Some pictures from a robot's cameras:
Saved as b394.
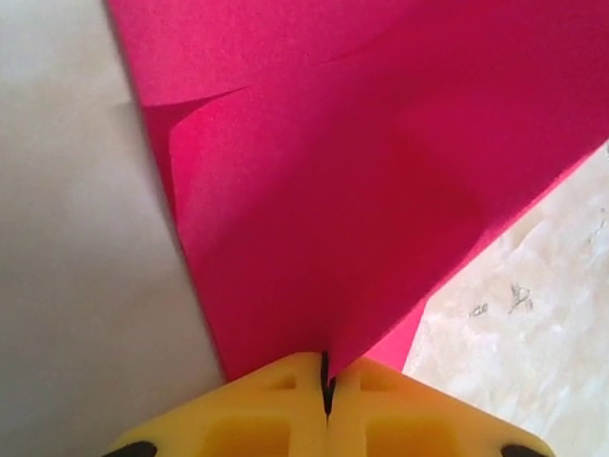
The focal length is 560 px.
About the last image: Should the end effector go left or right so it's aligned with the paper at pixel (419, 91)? Right.
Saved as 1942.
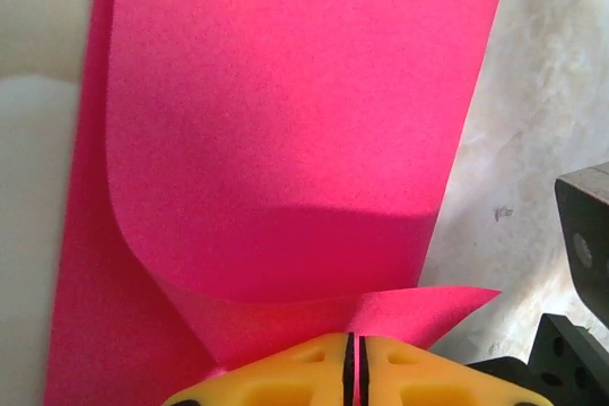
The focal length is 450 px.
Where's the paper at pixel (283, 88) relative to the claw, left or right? Left.
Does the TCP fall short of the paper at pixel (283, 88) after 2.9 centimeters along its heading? No.
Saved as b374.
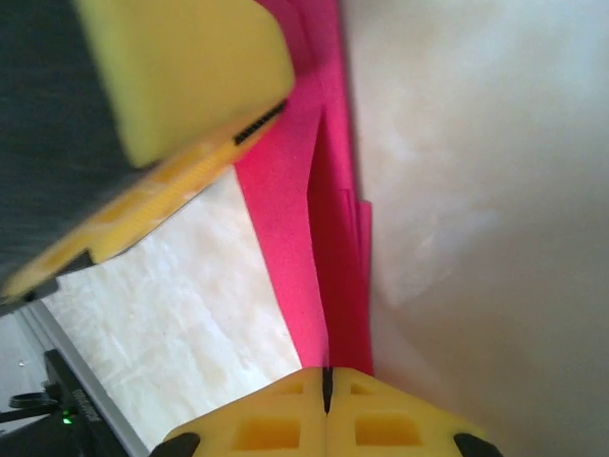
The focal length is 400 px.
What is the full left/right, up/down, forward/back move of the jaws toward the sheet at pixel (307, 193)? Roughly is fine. Left: 1 centimeter, up: 4 centimeters, forward: 3 centimeters.
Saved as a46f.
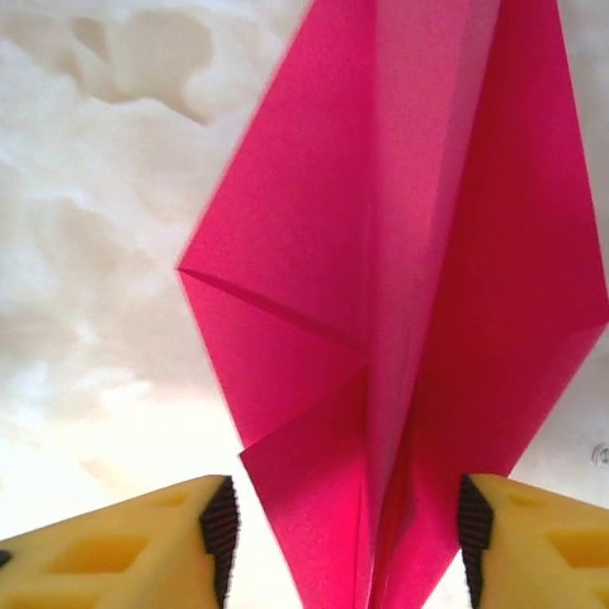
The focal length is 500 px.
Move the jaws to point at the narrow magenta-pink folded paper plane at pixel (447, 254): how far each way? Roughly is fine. Right: 3 centimeters, up: 3 centimeters.
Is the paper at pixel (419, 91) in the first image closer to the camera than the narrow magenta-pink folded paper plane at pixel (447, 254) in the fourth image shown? Yes.
